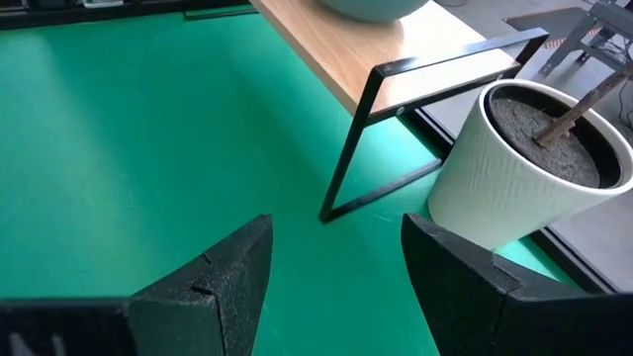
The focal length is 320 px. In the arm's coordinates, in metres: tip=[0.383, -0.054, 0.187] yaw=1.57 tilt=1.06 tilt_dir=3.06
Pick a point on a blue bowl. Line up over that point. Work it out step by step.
Blue bowl: at (381, 15)
Where the gripper would land: (295, 351)
Error right in the image ≈ 0.049 m
Error up in the image ≈ 0.221 m
Image right, in the arm's axes = (cos(yaw), sin(yaw)) = (cos(1.57), sin(1.57)) = (0.001, 1.000)
Image up, in the arm's axes = (-sin(yaw), cos(yaw)) = (-1.000, 0.001)
Move = error right × image right + error up × image up = 0.049 × (0.001, 1.000) + 0.221 × (-1.000, 0.001) = (-0.221, 0.049) m
Target = tip + move = (0.383, -0.054) + (-0.221, 0.049) = (0.162, -0.005) m
Distance to move = √((-0.221)² + 0.049²) = 0.226 m
Lined up before moving (within 0.02 m)? 0.226 ≥ 0.02, so no
